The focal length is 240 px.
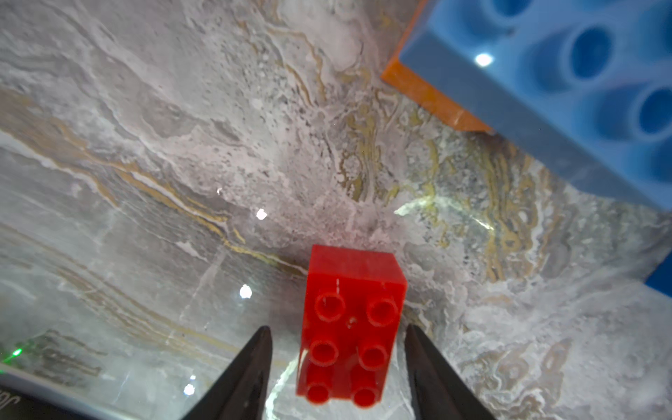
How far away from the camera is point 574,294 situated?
0.10 m

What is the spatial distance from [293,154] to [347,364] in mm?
68

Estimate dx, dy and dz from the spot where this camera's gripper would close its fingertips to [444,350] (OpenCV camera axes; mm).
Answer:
(47, 9, 10)

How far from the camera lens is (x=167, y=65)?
7.3 centimetres

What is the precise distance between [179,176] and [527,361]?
0.536ft

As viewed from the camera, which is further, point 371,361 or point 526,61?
point 371,361

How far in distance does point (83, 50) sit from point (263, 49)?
0.06 metres

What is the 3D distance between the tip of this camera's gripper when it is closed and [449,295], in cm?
4.9

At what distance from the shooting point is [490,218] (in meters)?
0.09

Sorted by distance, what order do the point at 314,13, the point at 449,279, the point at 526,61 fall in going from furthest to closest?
the point at 449,279, the point at 314,13, the point at 526,61

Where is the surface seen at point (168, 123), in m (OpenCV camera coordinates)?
(-0.056, -0.025, 0.078)

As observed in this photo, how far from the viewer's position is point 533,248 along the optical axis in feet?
0.30

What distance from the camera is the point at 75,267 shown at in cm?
9.0

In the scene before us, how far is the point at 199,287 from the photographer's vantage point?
0.09m

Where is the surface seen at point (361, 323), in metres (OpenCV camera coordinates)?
(0.008, 0.035, 0.075)

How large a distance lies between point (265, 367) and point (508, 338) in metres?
0.10

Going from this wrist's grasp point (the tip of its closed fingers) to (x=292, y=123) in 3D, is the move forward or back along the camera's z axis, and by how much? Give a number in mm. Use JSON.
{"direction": "back", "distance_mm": 17}

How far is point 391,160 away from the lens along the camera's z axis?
0.08 metres

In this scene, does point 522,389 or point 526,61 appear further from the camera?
point 522,389

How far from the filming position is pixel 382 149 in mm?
82

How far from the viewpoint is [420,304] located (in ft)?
0.32

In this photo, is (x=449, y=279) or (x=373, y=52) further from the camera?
(x=449, y=279)

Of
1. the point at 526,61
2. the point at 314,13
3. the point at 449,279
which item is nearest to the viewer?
the point at 526,61

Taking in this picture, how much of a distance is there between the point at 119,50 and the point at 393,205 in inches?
3.91

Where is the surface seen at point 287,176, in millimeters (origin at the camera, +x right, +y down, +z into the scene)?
(-17, -10, 83)

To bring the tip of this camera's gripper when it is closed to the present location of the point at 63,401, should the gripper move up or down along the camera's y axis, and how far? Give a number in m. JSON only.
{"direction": "down", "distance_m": 0.033}
